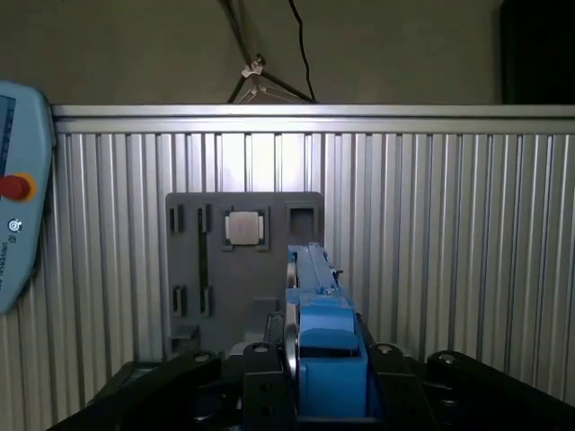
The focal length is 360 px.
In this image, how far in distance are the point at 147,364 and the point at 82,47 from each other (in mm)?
1190

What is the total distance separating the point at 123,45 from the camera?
3.949 feet

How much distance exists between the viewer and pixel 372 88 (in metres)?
1.217

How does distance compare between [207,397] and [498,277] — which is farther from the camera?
[498,277]

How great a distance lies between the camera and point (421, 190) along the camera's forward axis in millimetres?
467

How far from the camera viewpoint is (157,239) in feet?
1.559

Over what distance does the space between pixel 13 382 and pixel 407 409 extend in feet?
2.005

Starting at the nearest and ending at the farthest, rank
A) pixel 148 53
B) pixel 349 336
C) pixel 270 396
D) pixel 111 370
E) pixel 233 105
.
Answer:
pixel 270 396
pixel 349 336
pixel 233 105
pixel 111 370
pixel 148 53

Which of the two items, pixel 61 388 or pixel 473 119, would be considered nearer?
pixel 473 119

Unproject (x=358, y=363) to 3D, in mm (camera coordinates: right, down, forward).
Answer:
(22, 45, 111)

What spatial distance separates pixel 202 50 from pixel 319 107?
0.923 m

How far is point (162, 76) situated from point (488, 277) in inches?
45.85

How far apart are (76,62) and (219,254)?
1144mm

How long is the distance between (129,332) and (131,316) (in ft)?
0.076

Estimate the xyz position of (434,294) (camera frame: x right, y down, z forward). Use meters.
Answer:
(0.198, 0.100, 0.479)

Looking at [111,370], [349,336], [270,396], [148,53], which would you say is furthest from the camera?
[148,53]

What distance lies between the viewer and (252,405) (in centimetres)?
8.6

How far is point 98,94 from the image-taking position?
1214 mm

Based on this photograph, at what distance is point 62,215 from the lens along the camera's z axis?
1.551 ft

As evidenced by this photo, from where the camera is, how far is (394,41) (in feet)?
3.954

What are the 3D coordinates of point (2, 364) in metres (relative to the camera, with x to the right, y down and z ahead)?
(-0.401, 0.202, 0.493)

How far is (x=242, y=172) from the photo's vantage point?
0.466m

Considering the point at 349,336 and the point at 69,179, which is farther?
the point at 69,179
